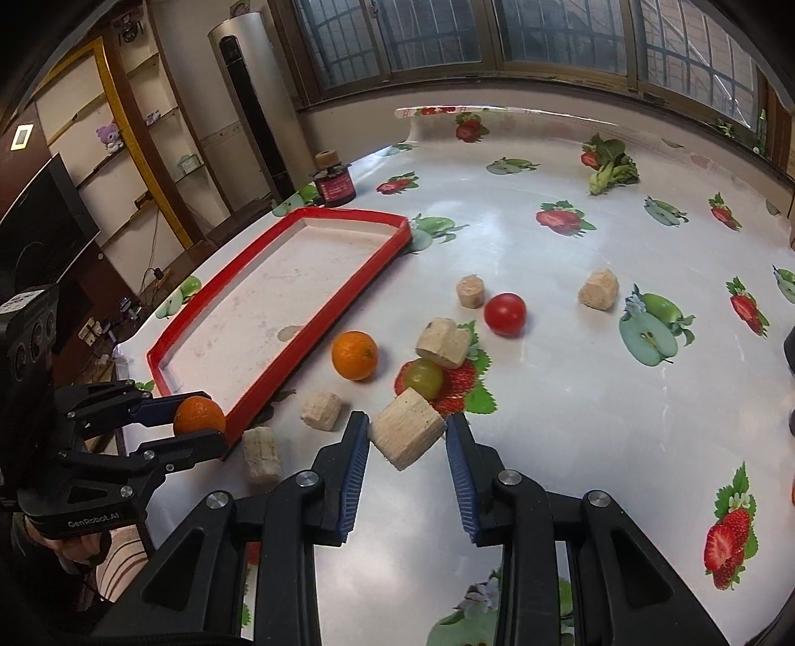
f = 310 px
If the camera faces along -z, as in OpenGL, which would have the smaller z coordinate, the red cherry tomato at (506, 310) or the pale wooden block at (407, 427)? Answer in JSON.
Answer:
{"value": "the red cherry tomato"}
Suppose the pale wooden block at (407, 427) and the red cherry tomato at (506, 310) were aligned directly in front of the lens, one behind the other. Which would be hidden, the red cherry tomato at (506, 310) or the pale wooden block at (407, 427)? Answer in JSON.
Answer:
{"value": "the red cherry tomato"}
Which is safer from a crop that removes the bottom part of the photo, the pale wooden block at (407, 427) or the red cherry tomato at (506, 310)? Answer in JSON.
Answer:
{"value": "the red cherry tomato"}
